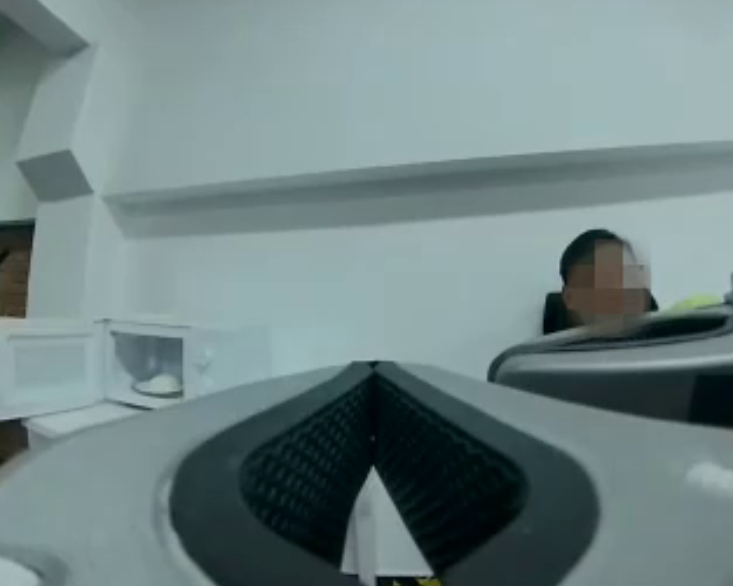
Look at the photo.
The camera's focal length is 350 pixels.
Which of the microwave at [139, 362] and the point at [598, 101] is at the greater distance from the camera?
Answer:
That would be the microwave at [139, 362].
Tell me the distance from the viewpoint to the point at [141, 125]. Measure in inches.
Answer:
It's roughly 48 in from the lens.
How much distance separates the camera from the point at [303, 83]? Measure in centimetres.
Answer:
It's 111 cm away.
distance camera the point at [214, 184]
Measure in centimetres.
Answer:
Close to 116 cm.
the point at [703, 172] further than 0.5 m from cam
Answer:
yep
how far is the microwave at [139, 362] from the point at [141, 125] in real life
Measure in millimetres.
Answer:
Somewhere around 943 mm.
